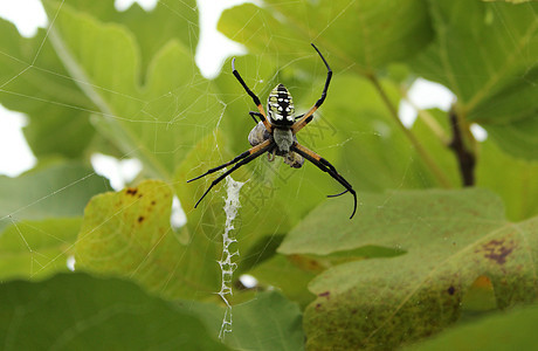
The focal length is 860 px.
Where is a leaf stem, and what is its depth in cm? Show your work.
Pixel: (411, 136)
Edges: (368, 74), (448, 187)
Size in the image = √((448 − 368)² + (187 − 74)²) = 138 px
Actual size ≈ 5.3 cm
Distance = focal length × actual size / size in the image = 860 × 5.3 / 138 = 33.0 cm
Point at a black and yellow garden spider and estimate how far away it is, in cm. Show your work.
Pixel: (281, 135)
Edges: (253, 130), (356, 193)
Size in the image = √((356 − 253)² + (193 − 130)²) = 121 px
Actual size ≈ 4.7 cm
Distance = focal length × actual size / size in the image = 860 × 4.7 / 121 = 33.4 cm
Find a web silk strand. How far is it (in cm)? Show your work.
Pixel: (228, 250)
Edges: (222, 339), (230, 177)
Size in the image = √((230 − 222)² + (339 − 177)²) = 162 px
Actual size ≈ 5.5 cm
Distance = focal length × actual size / size in the image = 860 × 5.5 / 162 = 29.2 cm
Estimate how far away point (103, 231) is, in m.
0.25
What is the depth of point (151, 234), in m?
0.26
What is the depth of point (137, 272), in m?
0.25
